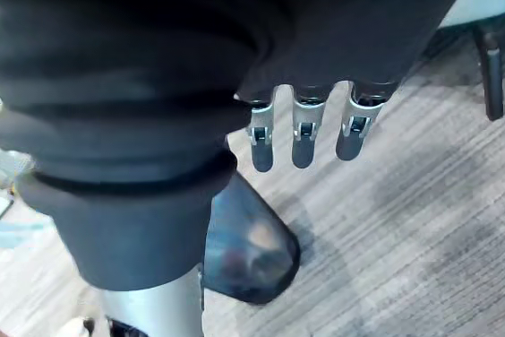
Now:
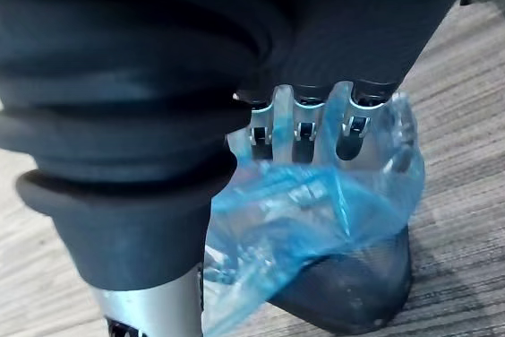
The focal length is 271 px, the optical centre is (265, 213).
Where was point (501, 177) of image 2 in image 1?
[329, 171]
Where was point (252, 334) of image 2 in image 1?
hidden
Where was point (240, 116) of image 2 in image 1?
on the gripper
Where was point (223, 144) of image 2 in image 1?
on the gripper
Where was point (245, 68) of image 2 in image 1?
on the gripper
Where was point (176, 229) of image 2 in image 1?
on the gripper
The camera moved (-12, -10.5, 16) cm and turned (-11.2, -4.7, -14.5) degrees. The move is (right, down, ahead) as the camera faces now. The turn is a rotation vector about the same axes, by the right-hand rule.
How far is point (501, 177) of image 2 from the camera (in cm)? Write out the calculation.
Match in image 1: (329, 171)
Lens distortion: small
Without the rotation = (329, 171) rotated by (11.2, 4.7, 14.5) degrees = (373, 135)
Parallax in x = 373 - 501 = -128 px
Pixels from centre = 373 - 265 = 108 px
Depth = (focal length * move right - pixels from centre * move ahead) / parallax = (271 * (-12) - 108 * 16) / (-128) = (-3252 - 1728) / (-128) = -4980 / (-128) = 38.9 cm
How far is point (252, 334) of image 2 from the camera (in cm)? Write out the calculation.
Match in image 1: hidden, so can't triangulate
Depth ~ 44.0 cm
